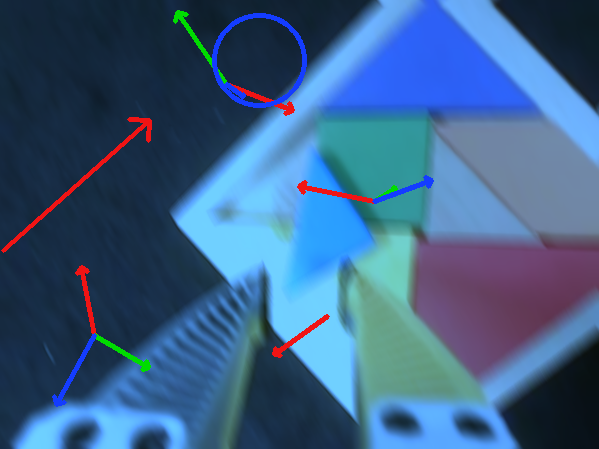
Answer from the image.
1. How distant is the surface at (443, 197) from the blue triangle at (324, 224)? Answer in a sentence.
The surface at (443, 197) lies at a distance from the blue triangle at (324, 224) of about 39 millimeters.
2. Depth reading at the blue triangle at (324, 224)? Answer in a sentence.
The blue triangle at (324, 224) is at a depth of 135 millimeters.
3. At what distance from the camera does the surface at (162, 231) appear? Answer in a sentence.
From the lens, the surface at (162, 231) is about 161 millimeters away.
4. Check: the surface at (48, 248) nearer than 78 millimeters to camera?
No.
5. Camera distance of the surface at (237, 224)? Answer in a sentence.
The distance between the lens and the surface at (237, 224) is 150 millimeters.
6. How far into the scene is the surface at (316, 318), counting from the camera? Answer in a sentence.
The photo places the surface at (316, 318) at a depth of 148 millimeters.
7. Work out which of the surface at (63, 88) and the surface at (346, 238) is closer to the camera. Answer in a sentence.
For the surface at (63, 88) versus the surface at (346, 238), closer to the camera is the surface at (346, 238).
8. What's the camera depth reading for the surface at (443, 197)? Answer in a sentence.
The distance between the lens and the surface at (443, 197) is 136 millimeters.
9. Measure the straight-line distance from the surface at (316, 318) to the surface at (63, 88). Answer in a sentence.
As the crow flies, the surface at (316, 318) to the surface at (63, 88) is 128 millimeters.
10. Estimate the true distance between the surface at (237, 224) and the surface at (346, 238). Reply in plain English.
Straight-line distance, the surface at (237, 224) to the surface at (346, 238): 40 millimeters.
